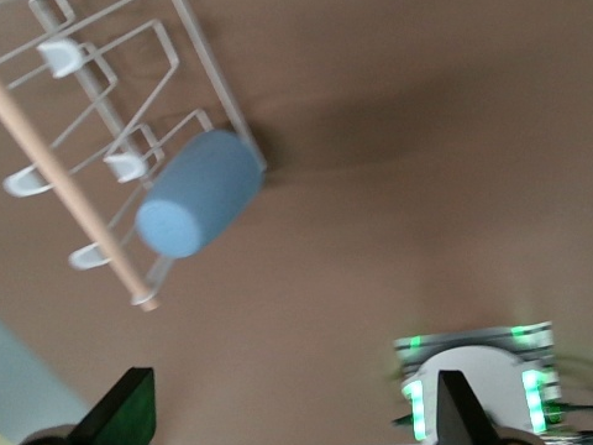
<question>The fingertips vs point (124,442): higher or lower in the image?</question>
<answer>Higher</answer>
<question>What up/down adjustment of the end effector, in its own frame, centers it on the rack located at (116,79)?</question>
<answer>Up by 5.9 inches</answer>
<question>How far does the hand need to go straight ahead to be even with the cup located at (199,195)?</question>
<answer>8.3 inches</answer>
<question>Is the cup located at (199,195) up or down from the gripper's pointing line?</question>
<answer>Up</answer>
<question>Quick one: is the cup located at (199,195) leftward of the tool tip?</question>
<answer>Yes</answer>
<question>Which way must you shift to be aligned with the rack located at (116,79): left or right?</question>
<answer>Left</answer>
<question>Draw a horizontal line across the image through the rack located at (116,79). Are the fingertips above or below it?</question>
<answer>Below</answer>
